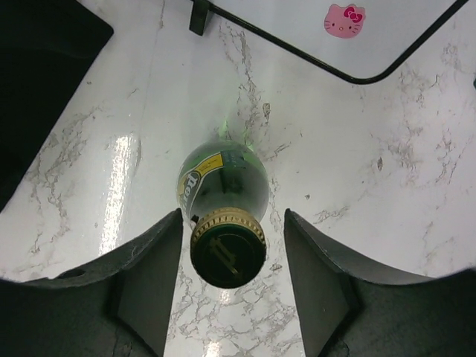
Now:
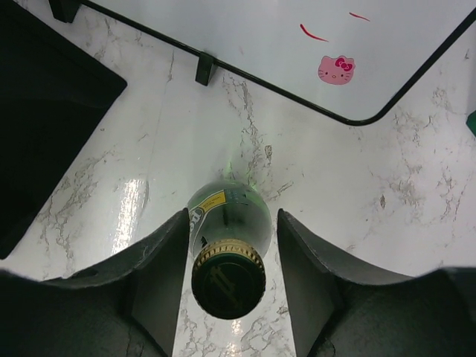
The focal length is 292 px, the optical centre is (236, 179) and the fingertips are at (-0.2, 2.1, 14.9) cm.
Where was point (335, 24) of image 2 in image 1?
out of view
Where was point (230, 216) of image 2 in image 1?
[228, 181]
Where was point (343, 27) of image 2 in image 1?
out of view
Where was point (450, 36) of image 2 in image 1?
out of view
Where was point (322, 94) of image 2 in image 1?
[327, 48]
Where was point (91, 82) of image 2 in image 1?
[74, 28]
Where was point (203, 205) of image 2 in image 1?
[199, 168]
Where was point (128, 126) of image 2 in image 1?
[117, 80]
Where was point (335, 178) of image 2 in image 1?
[333, 139]
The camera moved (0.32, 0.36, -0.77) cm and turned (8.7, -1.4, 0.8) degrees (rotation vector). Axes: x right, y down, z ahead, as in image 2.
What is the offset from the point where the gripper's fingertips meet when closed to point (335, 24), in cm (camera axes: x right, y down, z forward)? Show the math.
In image 1: out of view, so can't triangulate
Depth: about 21.2 cm
Right of the camera: about 7.3 cm
Down from the camera: about -11.4 cm
From the fingertips = (right, down, depth) - fingertips = (7.3, -11.4, 21.2) - (-0.2, 2.1, 14.9) = (7.5, -13.5, 6.3) cm
Would closing now pinch that exact spot? no
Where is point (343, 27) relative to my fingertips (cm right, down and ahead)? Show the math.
In image 1: out of view, so can't triangulate
Depth: about 21.3 cm
Right of the camera = (x - centre x) * depth / focal length = (343 - 236) * 21.3 / 292 = 7.8 cm
Down from the camera = (y - centre y) * depth / focal length = (27 - 179) * 21.3 / 292 = -11.1 cm
From the fingertips = (right, down, depth) - fingertips = (7.8, -11.1, 21.3) - (-0.2, 2.1, 14.9) = (8.0, -13.2, 6.4) cm
Would closing now pinch that exact spot? no
